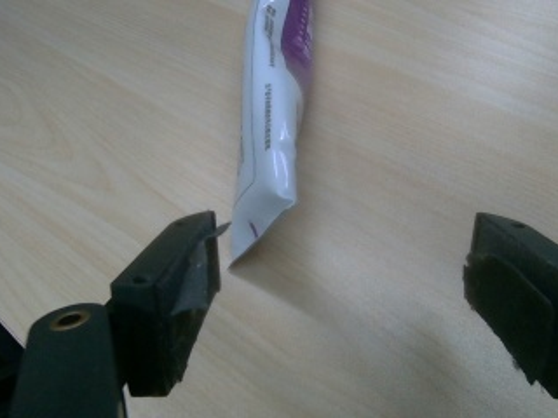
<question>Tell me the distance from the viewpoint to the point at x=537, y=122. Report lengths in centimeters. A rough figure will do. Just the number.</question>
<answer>16</answer>
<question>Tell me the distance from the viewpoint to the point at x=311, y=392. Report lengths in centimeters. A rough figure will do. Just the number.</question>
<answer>12</answer>
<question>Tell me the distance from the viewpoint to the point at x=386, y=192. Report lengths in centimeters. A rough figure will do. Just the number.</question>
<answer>15</answer>
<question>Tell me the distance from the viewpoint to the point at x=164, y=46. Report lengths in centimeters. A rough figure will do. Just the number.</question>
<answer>22</answer>
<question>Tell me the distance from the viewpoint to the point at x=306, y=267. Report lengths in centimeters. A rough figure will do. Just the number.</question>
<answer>14</answer>
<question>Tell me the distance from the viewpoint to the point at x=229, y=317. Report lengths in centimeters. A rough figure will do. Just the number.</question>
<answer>14</answer>
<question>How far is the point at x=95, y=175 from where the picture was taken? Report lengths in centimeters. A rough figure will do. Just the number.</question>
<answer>18</answer>
